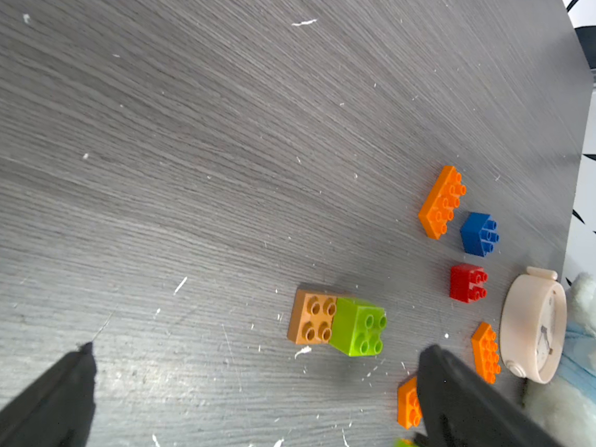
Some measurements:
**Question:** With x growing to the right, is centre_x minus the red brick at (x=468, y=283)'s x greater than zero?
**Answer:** no

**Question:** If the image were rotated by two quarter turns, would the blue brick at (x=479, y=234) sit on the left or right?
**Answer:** left

